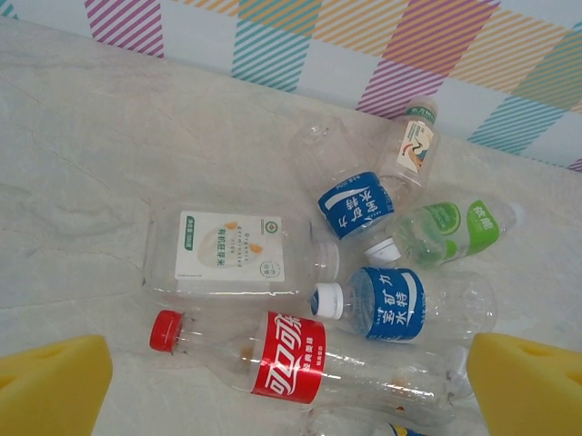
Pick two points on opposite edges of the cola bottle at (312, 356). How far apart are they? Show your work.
Physical size ≈ 5.8 cm
Edges: (303, 402), (319, 322)
Size in the image = √((319 − 303)² + (402 − 322)²) = 82 px
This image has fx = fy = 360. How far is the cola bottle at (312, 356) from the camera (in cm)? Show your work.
Depth = focal length × physical size / size in the image = 360 × 5.8 / 82 = 25.5 cm
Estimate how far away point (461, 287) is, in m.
0.313
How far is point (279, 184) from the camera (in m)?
0.398
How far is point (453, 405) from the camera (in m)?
0.317
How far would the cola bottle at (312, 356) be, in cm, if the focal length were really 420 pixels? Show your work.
Depth = focal length × physical size / size in the image = 420 × 5.8 / 82 = 29.7 cm
